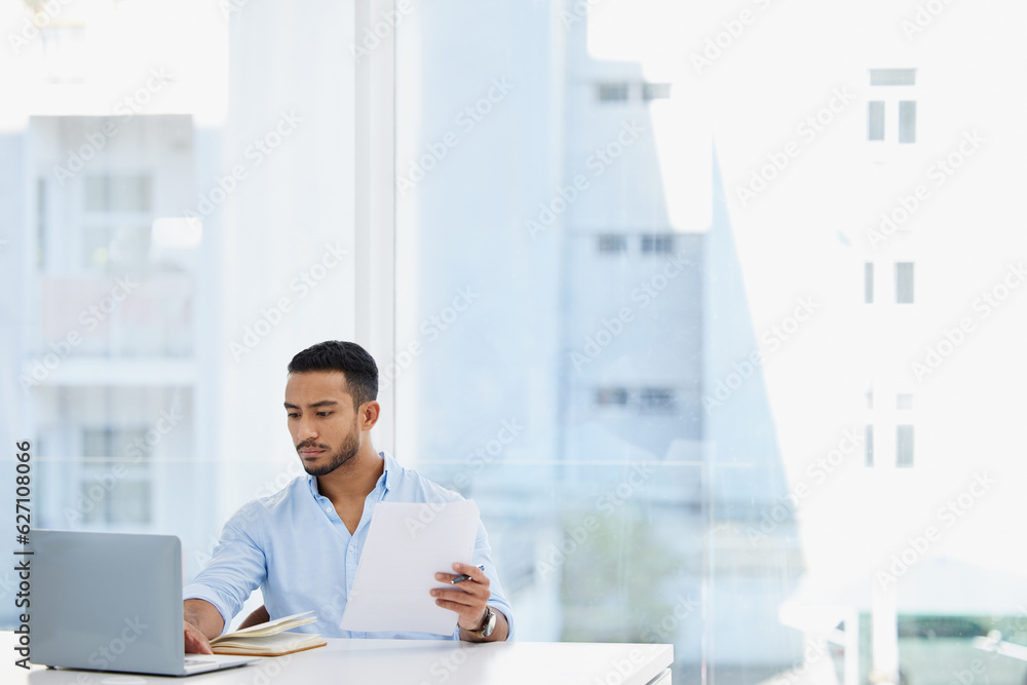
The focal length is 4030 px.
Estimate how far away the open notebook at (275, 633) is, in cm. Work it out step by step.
Edges: (210, 644), (316, 619)
Actual size ≈ 14.6 cm
Size in pixels = √((316 - 210)² + (644 - 619)²) = 109 px
Depth = focal length · actual size / size in pixels = 4030 · 14.6 / 109 = 539.8 cm
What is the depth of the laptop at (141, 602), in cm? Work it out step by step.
Edges: (30, 648), (257, 658)
Actual size ≈ 29.8 cm
Size in pixels = √((257 - 30)² + (658 - 648)²) = 227 px
Depth = focal length · actual size / size in pixels = 4030 · 29.8 / 227 = 529.0 cm
